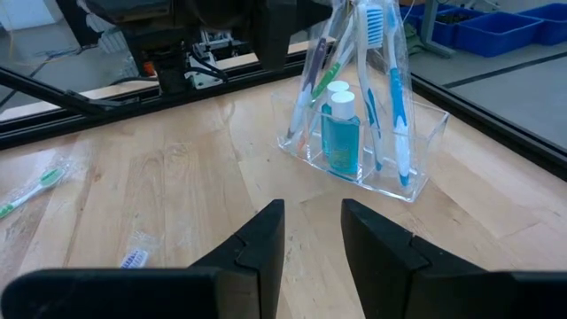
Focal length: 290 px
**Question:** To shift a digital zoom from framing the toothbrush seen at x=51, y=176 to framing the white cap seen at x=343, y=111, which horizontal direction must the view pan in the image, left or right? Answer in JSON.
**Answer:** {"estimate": "right"}

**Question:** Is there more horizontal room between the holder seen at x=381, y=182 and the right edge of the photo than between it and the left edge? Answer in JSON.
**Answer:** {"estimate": "no"}

